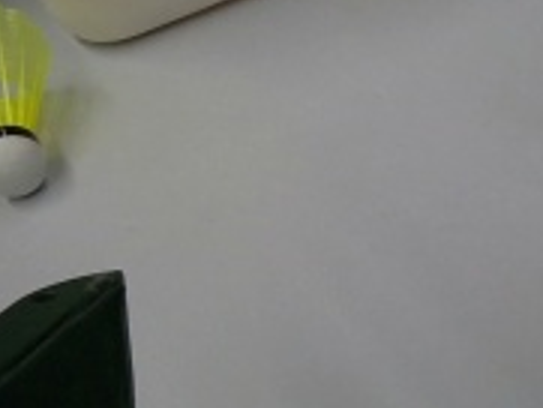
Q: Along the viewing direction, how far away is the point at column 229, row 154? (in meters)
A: Around 0.297 meters.
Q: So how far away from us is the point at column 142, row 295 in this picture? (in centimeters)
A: Around 24.9 centimeters.
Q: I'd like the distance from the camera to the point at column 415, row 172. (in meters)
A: Around 0.265 meters.
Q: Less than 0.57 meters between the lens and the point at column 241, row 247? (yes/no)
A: Yes.
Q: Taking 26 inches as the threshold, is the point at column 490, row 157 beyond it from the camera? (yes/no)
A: No.
